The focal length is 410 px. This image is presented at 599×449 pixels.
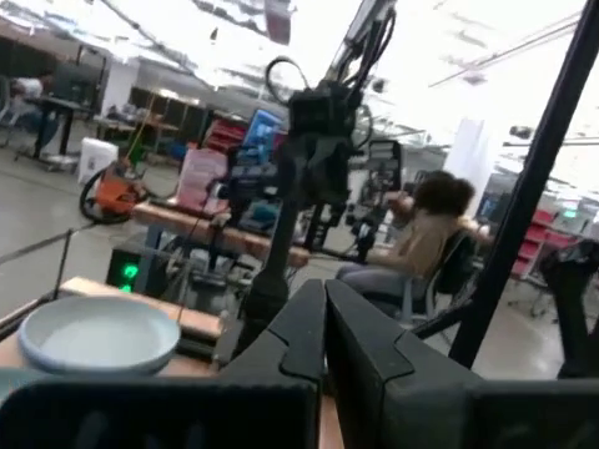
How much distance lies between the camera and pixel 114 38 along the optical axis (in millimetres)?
5202

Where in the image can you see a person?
(426, 231)

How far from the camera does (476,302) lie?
0.719 metres

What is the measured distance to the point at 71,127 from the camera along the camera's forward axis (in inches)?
212.66

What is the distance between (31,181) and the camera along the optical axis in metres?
4.832

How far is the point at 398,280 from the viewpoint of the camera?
2.321 metres

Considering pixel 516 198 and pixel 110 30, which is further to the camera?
pixel 110 30

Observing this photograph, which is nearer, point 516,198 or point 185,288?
point 516,198

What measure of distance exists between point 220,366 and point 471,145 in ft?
15.591

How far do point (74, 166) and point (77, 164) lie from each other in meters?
0.122

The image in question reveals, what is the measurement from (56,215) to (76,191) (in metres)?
1.163

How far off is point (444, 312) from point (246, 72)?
5128 mm

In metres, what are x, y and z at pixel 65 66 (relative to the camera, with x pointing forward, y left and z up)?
(5.195, 3.067, 2.069)

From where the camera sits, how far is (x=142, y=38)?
5211 mm

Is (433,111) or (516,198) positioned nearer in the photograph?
(516,198)

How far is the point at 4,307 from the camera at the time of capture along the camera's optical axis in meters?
2.258

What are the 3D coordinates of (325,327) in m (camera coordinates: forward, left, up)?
(0.080, -0.005, -0.020)

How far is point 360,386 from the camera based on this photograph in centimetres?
7.2
